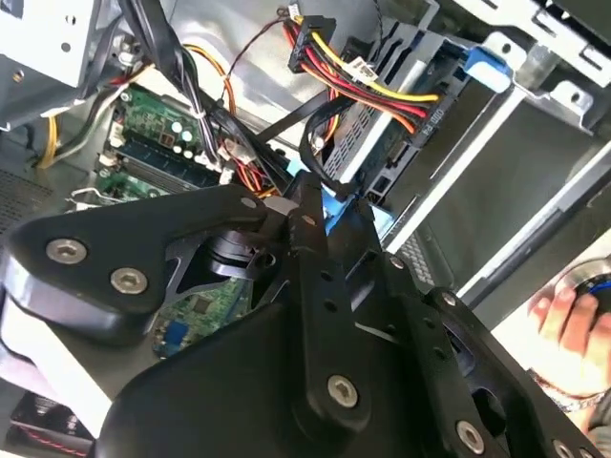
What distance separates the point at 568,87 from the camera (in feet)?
0.472

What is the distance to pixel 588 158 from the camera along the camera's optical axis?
152 millimetres

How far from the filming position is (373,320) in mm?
103

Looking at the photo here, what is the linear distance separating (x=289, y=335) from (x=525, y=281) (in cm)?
14.5

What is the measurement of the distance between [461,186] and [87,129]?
0.289m

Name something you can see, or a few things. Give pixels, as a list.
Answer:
- thin black cable (306, 144)

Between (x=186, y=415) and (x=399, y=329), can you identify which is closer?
(x=186, y=415)

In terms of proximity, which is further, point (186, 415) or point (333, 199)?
point (333, 199)

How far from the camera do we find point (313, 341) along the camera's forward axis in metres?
0.070

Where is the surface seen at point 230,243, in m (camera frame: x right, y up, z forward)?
(-0.020, -0.005, 0.106)

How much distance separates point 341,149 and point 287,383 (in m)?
0.159

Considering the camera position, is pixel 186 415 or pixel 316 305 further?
pixel 316 305

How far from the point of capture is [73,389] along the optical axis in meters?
0.063

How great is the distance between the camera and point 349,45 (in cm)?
24.9

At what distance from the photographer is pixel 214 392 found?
0.060 metres

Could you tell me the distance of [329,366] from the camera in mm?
66

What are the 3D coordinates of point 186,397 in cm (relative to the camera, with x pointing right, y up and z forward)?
(-1.8, -2.6, 5.7)

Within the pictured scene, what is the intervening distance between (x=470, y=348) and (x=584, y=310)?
0.348 meters
